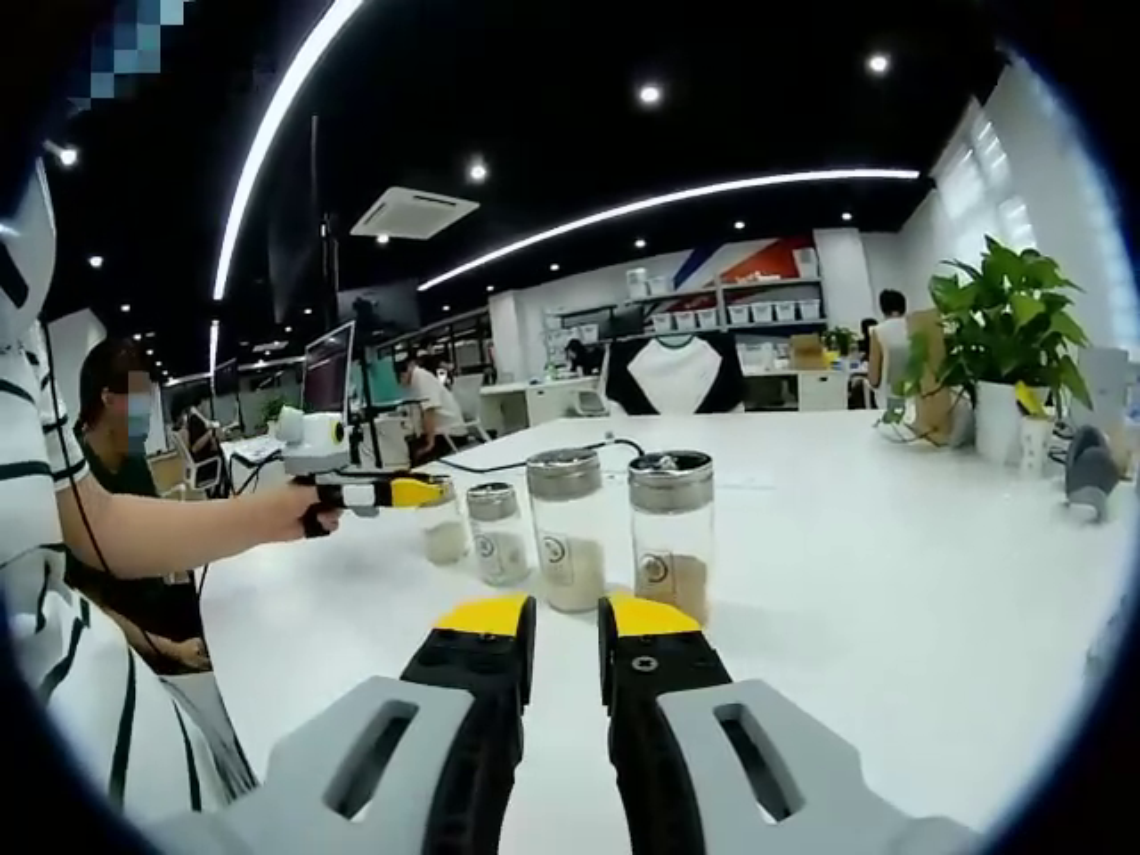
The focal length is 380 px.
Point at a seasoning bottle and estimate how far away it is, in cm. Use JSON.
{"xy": [563, 480], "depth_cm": 25.5}
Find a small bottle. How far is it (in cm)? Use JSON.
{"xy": [670, 481], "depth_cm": 20.3}
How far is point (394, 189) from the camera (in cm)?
226.4
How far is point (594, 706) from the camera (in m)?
0.172
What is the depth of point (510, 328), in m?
5.730
